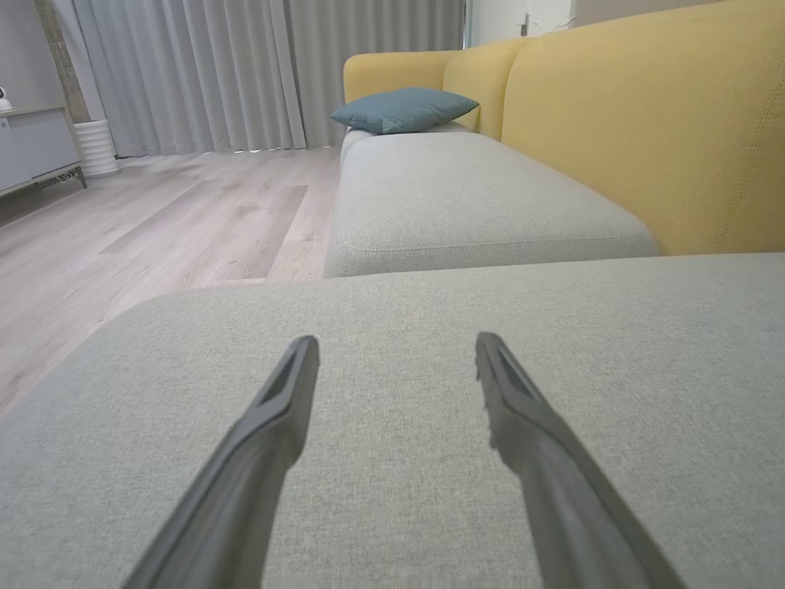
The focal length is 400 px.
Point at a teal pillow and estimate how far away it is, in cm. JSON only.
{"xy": [411, 109], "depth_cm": 159.4}
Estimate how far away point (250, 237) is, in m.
1.629
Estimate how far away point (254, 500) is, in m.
0.065
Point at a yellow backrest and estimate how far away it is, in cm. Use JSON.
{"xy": [724, 111], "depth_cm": 56.4}
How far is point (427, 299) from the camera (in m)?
0.396
